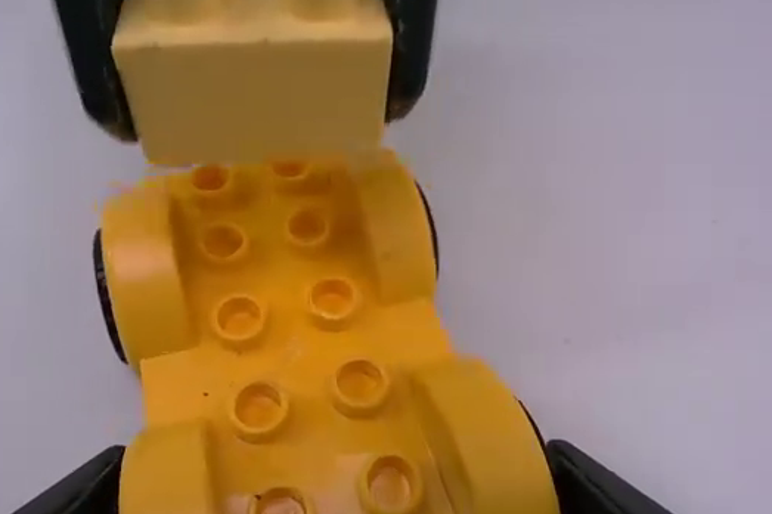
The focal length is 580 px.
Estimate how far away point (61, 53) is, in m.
0.177
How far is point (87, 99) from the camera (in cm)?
7.0
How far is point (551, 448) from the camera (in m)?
0.089
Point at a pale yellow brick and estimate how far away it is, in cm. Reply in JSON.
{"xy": [267, 98], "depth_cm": 7.2}
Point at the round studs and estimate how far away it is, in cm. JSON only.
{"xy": [262, 411], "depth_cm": 8.6}
